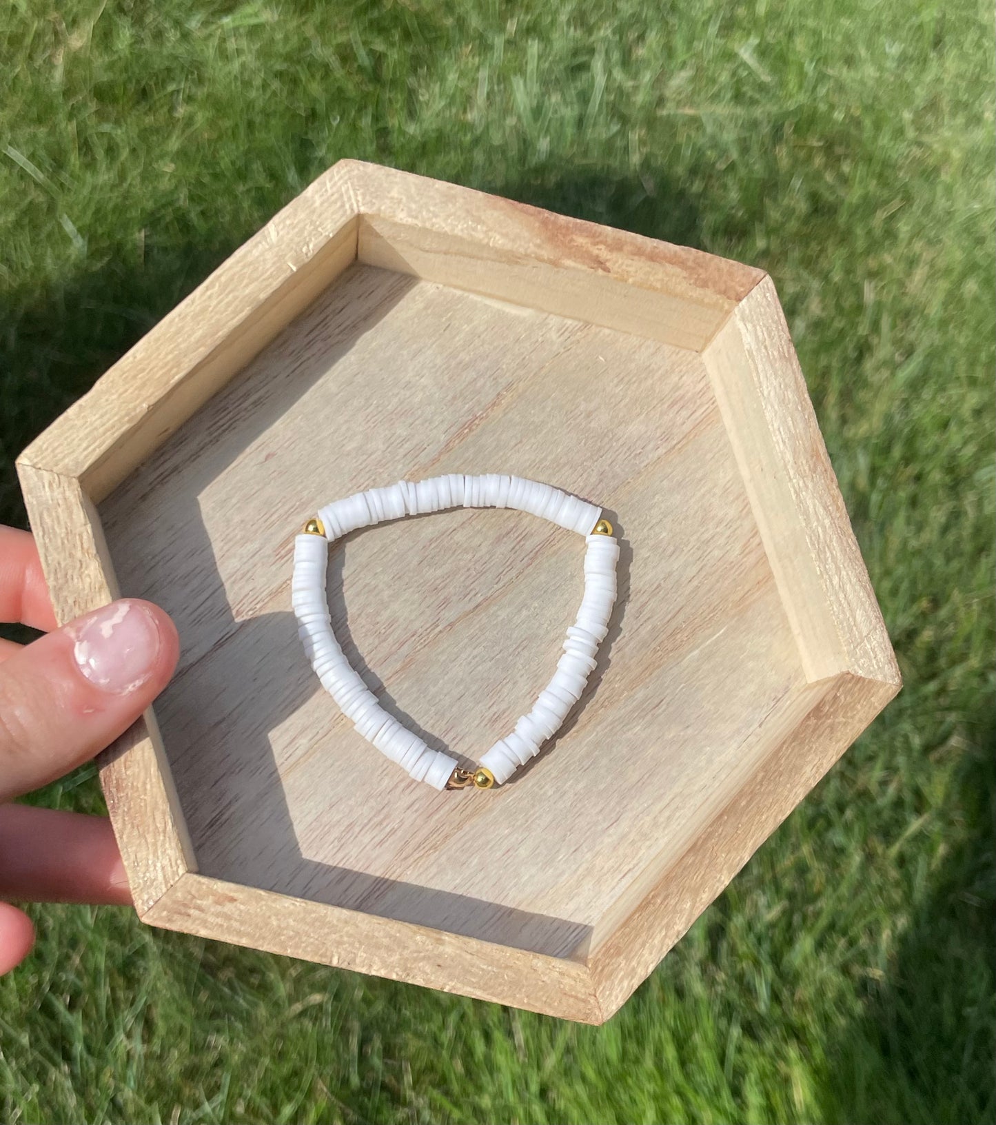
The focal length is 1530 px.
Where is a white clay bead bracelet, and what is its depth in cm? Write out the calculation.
Pixel: (435, 502)
Edges: (300, 632), (615, 599)
Span in pixels = √((615 - 300)² + (632 - 599)²) = 317 px
Actual span ≈ 6.2 cm
Distance = focal length · actual span / span in pixels = 1530 · 6.2 / 317 = 29.9 cm
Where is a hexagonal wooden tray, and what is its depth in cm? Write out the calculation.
Pixel: (465, 594)
Edges: (276, 216), (654, 966)
Span in pixels = √((654 - 276)² + (966 - 216)²) = 840 px
Actual span ≈ 16.5 cm
Distance = focal length · actual span / span in pixels = 1530 · 16.5 / 840 = 30.1 cm
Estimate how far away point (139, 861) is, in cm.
27.2
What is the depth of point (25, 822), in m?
0.353
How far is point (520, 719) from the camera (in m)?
0.298
